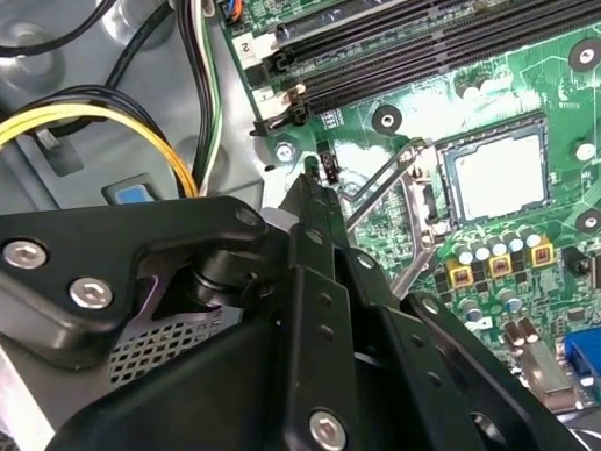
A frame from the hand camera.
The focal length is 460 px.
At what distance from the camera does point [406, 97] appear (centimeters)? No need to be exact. 18cm
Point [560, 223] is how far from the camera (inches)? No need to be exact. 8in
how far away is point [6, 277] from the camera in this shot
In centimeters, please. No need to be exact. 7cm
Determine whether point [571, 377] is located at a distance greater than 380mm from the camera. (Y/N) N
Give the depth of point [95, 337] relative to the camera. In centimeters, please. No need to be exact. 7cm
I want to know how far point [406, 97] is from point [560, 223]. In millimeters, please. 96mm
